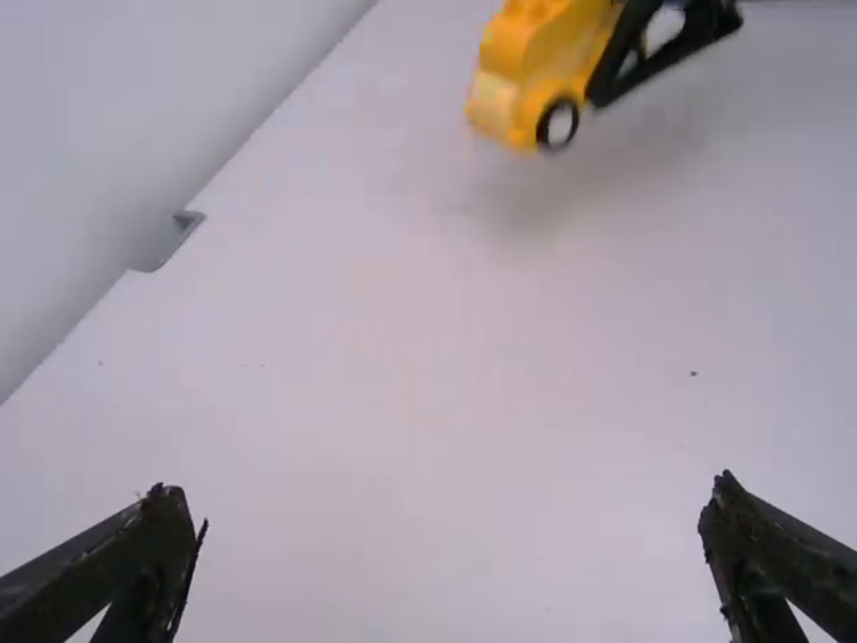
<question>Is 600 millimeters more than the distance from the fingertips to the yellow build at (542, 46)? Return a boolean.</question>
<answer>True</answer>
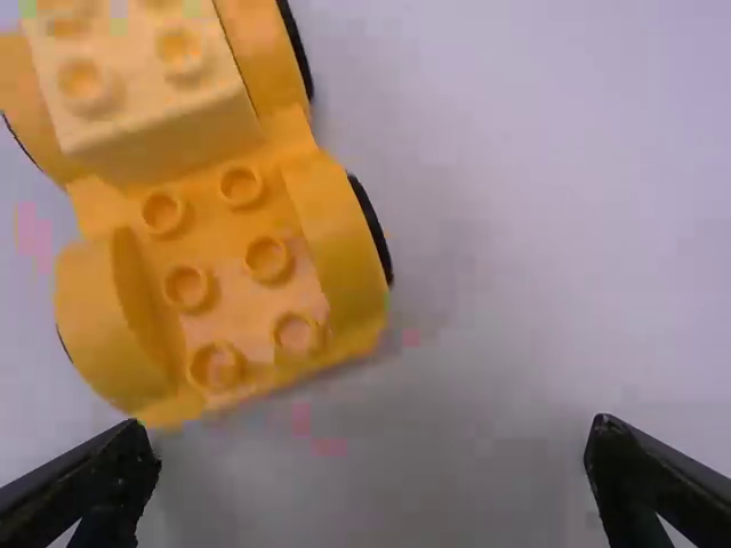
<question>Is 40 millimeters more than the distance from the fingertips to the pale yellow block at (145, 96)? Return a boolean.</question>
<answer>False</answer>
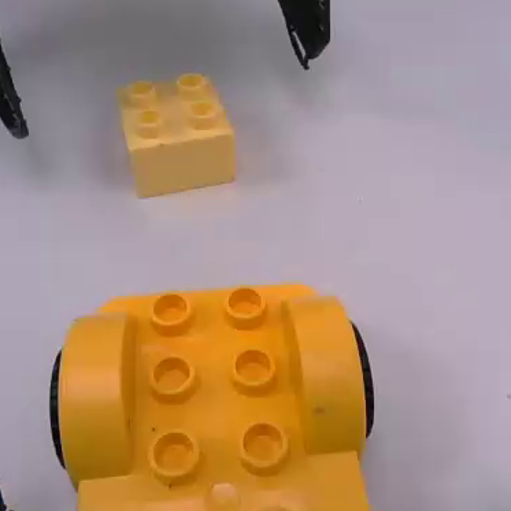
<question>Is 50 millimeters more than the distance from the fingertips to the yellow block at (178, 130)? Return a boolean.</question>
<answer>False</answer>
